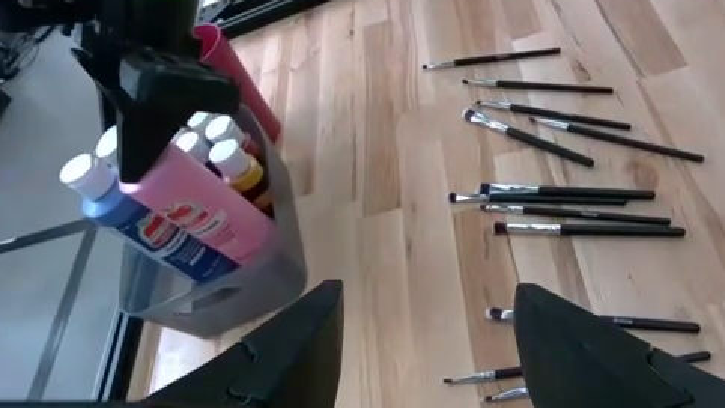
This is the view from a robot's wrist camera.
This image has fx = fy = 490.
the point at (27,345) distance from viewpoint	185.9 cm
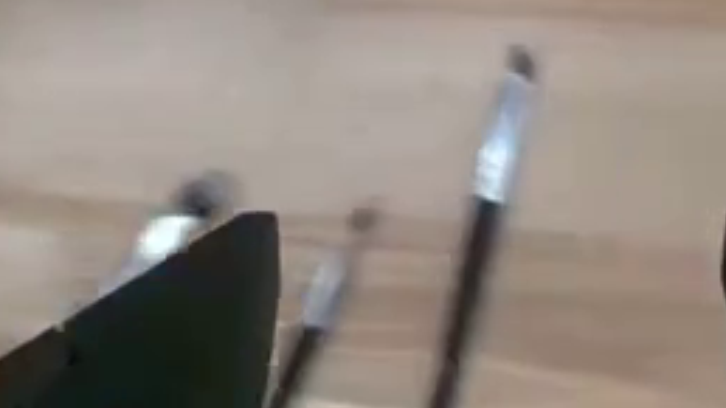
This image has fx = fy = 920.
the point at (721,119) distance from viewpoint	19.4 cm
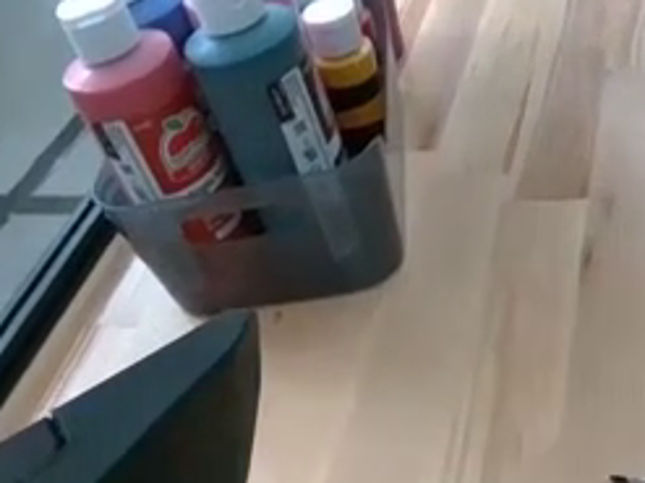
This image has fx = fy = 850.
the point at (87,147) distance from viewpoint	237.6 cm
